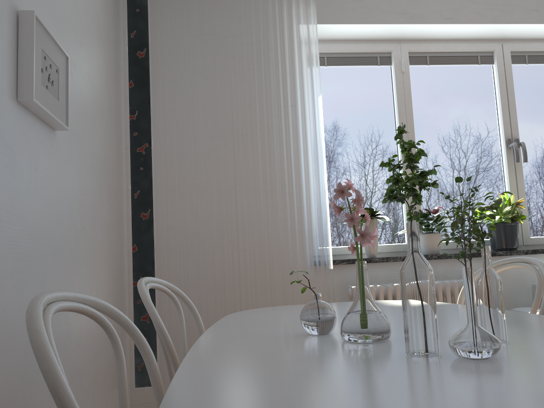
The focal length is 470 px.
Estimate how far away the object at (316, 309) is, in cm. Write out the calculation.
Edge pixels: (305, 271), (322, 334)
Physical span ≈ 15.7 cm
Span in the image = √((322 − 305)² + (334 − 271)²) = 65 px
Depth = focal length × physical span ÷ span in the image = 470 × 15.7 ÷ 65 = 113.5 cm
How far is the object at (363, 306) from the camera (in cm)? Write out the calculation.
Edge pixels: (350, 180), (363, 342)
Physical span ≈ 35.3 cm
Span in the image = √((363 − 350)² + (342 − 180)²) = 163 px
Depth = focal length × physical span ÷ span in the image = 470 × 35.3 ÷ 163 = 101.8 cm
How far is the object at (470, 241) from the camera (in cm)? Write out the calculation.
Edge pixels: (468, 176), (477, 359)
Physical span ≈ 31.1 cm
Span in the image = √((477 − 468)² + (359 − 176)²) = 183 px
Depth = focal length × physical span ÷ span in the image = 470 × 31.1 ÷ 183 = 79.9 cm
